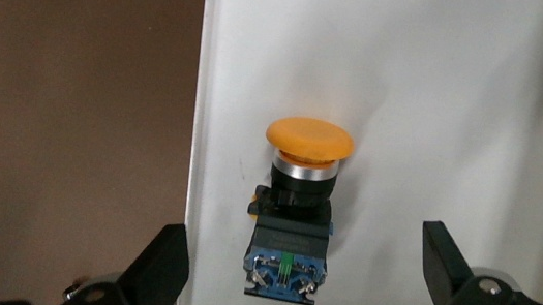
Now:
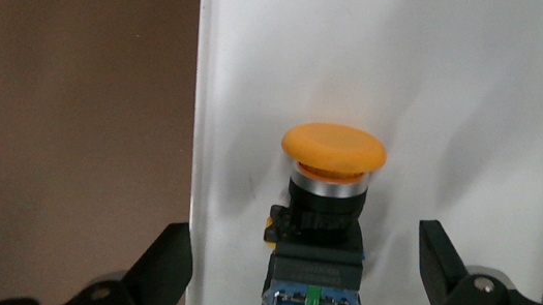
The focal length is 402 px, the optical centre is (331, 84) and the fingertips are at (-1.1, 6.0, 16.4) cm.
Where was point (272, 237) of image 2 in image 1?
[254, 210]
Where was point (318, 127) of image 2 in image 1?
[297, 121]
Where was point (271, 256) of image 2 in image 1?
[254, 228]
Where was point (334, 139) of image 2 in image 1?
[311, 131]
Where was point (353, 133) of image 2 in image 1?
[327, 127]
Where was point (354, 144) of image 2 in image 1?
[328, 136]
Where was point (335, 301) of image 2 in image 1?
[305, 267]
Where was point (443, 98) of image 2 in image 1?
[408, 101]
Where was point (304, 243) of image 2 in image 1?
[280, 216]
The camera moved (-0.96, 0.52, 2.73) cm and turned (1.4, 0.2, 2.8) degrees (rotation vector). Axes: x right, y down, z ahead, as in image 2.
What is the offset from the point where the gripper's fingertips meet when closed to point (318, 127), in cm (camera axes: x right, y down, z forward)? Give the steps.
Same point in image 1: (297, 121)
Lens distortion: small
Corrected for the turn = (297, 121) rotated by (-1.4, -0.2, -2.8) degrees = (298, 133)
Disparity in x = 298 - 318 = -20 px
Pixels from centre = 298 - 331 = -33 px
Depth = (focal length × move right - pixels from centre × move ahead) / disparity = (402 × (-0.96) - (-33) × 2.73) / (-20) = (-385.92 - (-90.09)) / (-20) = -295.83 / (-20) = 14.8 cm
Right of the camera = (x - centre x) × depth / focal length = (318 - 331) × 14.8 / 402 = -0.5 cm
Down from the camera = (y - centre y) × depth / focal length = (127 - 84) × 14.8 / 402 = 1.6 cm
Offset = (right, down, depth) - fingertips = (-0.5, 1.6, 14.8) - (-1.1, 6.0, 16.4) = (0.6, -4.4, -1.6) cm
Between the fingers? no
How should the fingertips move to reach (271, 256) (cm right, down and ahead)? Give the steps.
Same point in image 1: (254, 228)
Lens distortion: small, but the point shifts too little to triangulate reliably
Depth by eye ≈ 15.8 cm
Right of the camera = (x - centre x) × depth / focal length = (271 - 331) × 15.8 / 402 = -2.4 cm
Down from the camera = (y - centre y) × depth / focal length = (256 - 84) × 15.8 / 402 = 6.8 cm
Offset = (right, down, depth) - fingertips = (-2.4, 6.8, 15.8) - (-1.1, 6.0, 16.4) = (-1.3, 0.8, -0.6) cm
Between the fingers? yes
